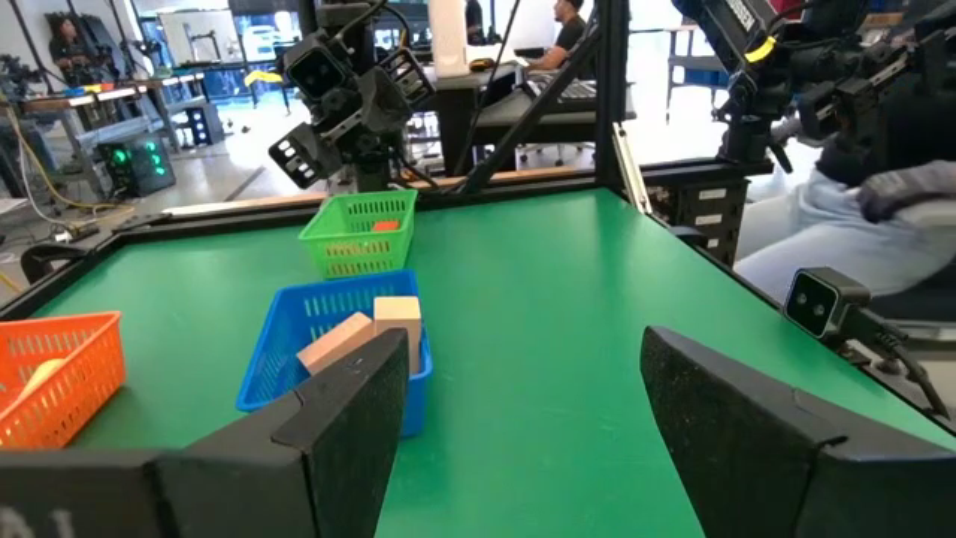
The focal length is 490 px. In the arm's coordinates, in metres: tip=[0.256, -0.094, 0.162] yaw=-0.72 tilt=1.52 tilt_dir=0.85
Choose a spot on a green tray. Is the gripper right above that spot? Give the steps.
Green tray: pixel (353, 251)
Where the gripper would land: below the image
Error right in the image ≈ -0.154 m
Error up in the image ≈ 0.391 m
Image right, in the arm's axes = (cos(yaw), sin(yaw)) = (cos(-0.72), sin(-0.72)) = (0.752, -0.659)
Image up, in the arm's axes = (-sin(yaw), cos(yaw)) = (0.659, 0.752)
Move = error right × image right + error up × image up = -0.154 × (0.752, -0.659) + 0.391 × (0.659, 0.752) = (0.142, 0.396) m
New position = tip + move = (0.256, -0.094) + (0.142, 0.396) = (0.398, 0.302) m
Distance to move = √(0.142² + 0.396²) = 0.421 m
Lined up (within 0.02 m)? 0.421 ≥ 0.02, so no
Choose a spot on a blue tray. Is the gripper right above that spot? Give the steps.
Blue tray: pixel (314, 307)
Where the gripper would land: below the image
Error right in the image ≈ -0.157 m
Error up in the image ≈ 0.269 m
Image right, in the arm's axes = (cos(yaw), sin(yaw)) = (cos(-0.72), sin(-0.72)) = (0.752, -0.659)
Image up, in the arm's axes = (-sin(yaw), cos(yaw)) = (0.659, 0.752)
Move = error right × image right + error up × image up = -0.157 × (0.752, -0.659) + 0.269 × (0.659, 0.752) = (0.059, 0.306) m
New position = tip + move = (0.256, -0.094) + (0.059, 0.306) = (0.315, 0.212) m
Distance to move = √(0.059² + 0.306²) = 0.312 m
Lined up (within 0.02 m)? 0.312 ≥ 0.02, so no
